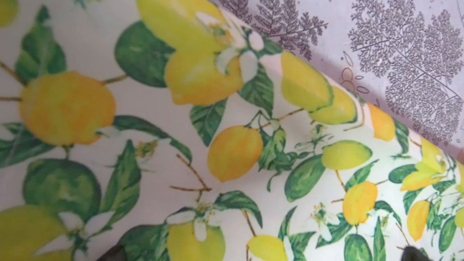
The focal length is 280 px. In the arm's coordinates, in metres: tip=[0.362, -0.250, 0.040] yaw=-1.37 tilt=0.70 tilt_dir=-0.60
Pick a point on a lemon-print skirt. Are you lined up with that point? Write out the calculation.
Lemon-print skirt: pixel (143, 129)
Spot straight below the gripper: (236, 226)
Gap right in the picture ≈ -0.037 m
Gap up in the picture ≈ 0.041 m
Picture right, in the arm's axes = (cos(yaw), sin(yaw)) = (cos(-1.37), sin(-1.37)) = (0.199, -0.980)
Picture up, in the arm's axes = (-sin(yaw), cos(yaw)) = (0.980, 0.199)
Move = gap right × picture right + gap up × picture up = -0.037 × (0.199, -0.980) + 0.041 × (0.980, 0.199) = (0.033, 0.044) m
New position = tip + move = (0.362, -0.250) + (0.033, 0.044) = (0.395, -0.206) m
Distance to move = √(0.033² + 0.044²) = 0.055 m
Lined up (within 0.02 m)? 0.055 ≥ 0.02, so no
